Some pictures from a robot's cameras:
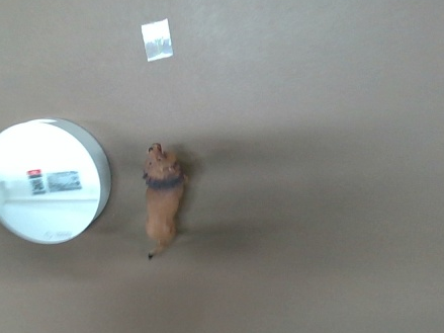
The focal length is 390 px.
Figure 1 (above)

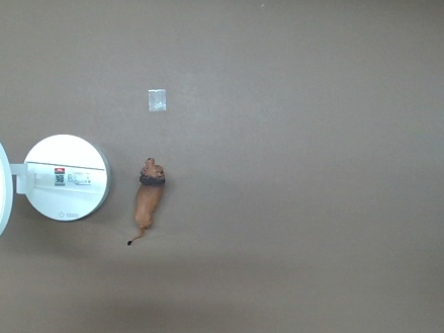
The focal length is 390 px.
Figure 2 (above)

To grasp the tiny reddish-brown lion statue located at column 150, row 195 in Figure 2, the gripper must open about 1.3 inches.
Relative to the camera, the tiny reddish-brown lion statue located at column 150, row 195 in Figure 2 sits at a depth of 19.9 inches.
